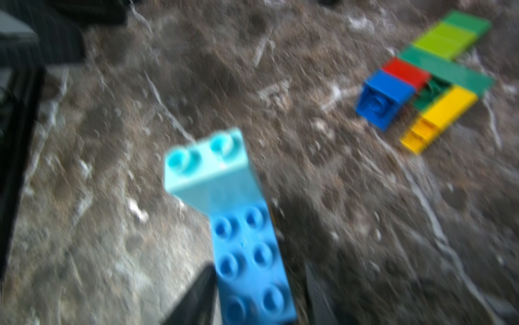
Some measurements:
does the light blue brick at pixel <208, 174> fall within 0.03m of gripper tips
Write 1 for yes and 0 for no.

0

